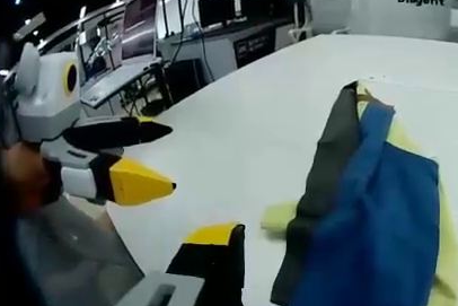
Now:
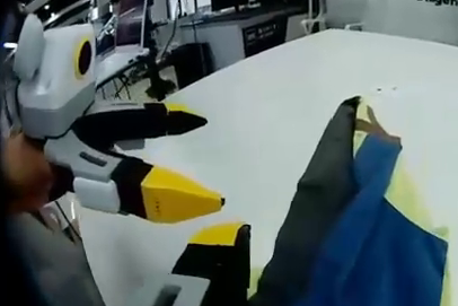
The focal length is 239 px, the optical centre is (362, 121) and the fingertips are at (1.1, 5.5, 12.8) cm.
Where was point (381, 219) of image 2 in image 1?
[385, 154]
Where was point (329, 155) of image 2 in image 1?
[339, 123]
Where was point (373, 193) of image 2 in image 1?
[377, 139]
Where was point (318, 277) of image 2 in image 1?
[343, 196]
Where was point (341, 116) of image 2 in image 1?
[344, 96]
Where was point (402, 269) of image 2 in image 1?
[406, 179]
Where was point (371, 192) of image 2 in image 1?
[375, 138]
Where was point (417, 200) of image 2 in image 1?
[411, 140]
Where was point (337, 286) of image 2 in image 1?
[358, 193]
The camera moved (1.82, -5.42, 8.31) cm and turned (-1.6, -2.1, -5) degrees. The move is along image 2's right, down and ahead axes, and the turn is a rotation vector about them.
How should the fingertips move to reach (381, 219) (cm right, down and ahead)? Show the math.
Same point in image 1: (385, 154)
Lens distortion: too large to triangulate
Estimated depth ≈ 20.4 cm
Right of the camera ≈ 1.8 cm
Down from the camera ≈ 8.9 cm
Offset = (right, down, depth) - fingertips = (1.8, 8.9, 20.4) - (1.1, 5.5, 12.8) = (0.7, 3.4, 7.6) cm
Between the fingers? no
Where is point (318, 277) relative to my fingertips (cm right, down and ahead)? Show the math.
Same point in image 1: (343, 196)
Lens distortion: too large to triangulate
Estimated depth ≈ 15.7 cm
Right of the camera ≈ -3.4 cm
Down from the camera ≈ 12.3 cm
Offset = (right, down, depth) - fingertips = (-3.4, 12.3, 15.7) - (1.1, 5.5, 12.8) = (-4.5, 6.8, 2.9) cm
Between the fingers? no
